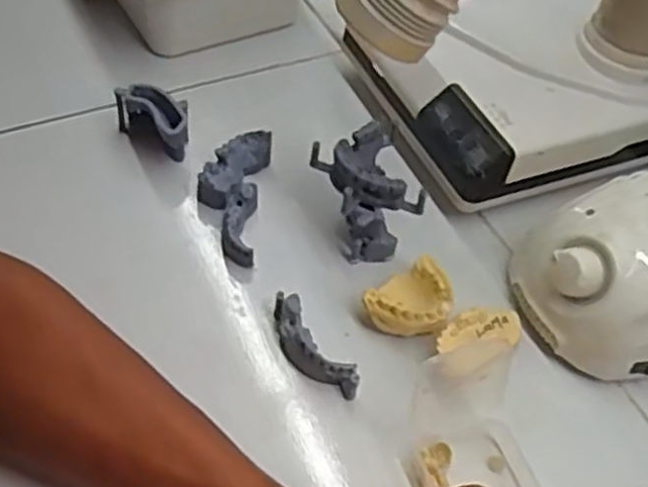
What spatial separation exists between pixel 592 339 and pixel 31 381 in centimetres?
31.5

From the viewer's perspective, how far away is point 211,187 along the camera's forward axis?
526mm

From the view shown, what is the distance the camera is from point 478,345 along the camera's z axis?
47.4 cm

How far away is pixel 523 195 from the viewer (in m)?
0.550

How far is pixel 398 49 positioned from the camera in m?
0.446

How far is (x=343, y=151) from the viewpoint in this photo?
49.2cm

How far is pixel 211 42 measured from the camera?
2.080ft

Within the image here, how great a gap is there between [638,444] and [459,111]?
233 millimetres

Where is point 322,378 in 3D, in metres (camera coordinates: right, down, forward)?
(-0.003, 0.078, 0.456)

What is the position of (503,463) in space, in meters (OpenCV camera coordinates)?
(0.096, 0.119, 0.440)

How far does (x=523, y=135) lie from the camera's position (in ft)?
1.700

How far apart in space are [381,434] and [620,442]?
0.137 m

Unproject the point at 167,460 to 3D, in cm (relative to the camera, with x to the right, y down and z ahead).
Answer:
(-7.4, 10.1, 35.8)

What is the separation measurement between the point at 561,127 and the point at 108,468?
35.9cm

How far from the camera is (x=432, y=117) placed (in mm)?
544

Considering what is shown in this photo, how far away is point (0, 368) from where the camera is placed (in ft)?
1.176

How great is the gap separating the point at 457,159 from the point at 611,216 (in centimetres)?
10.1

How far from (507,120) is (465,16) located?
0.162m
